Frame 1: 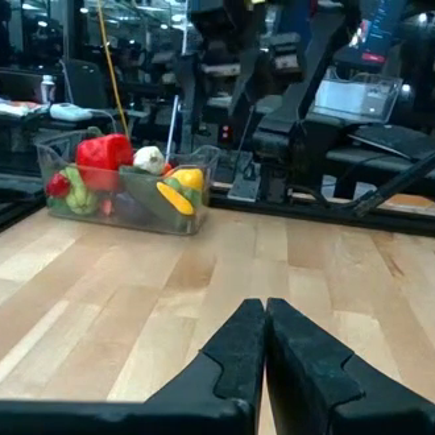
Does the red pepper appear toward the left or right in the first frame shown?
left
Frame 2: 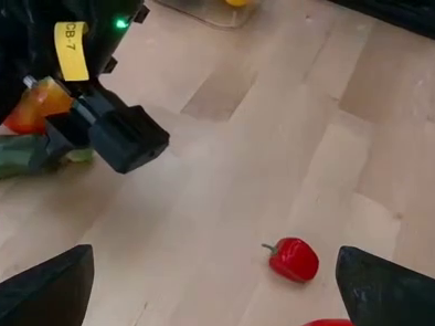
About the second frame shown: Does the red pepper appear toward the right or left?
right
